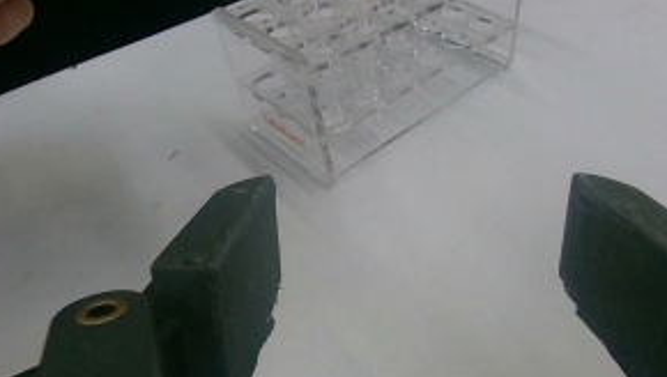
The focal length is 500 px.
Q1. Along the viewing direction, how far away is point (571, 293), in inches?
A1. Maybe 3.7 inches.

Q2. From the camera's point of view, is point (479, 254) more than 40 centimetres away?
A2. No.

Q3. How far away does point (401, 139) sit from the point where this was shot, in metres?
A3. The camera is 0.284 metres from point (401, 139).

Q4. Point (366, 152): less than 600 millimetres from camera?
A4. Yes.

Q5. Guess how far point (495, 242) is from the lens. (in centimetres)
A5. Approximately 22.3 centimetres.

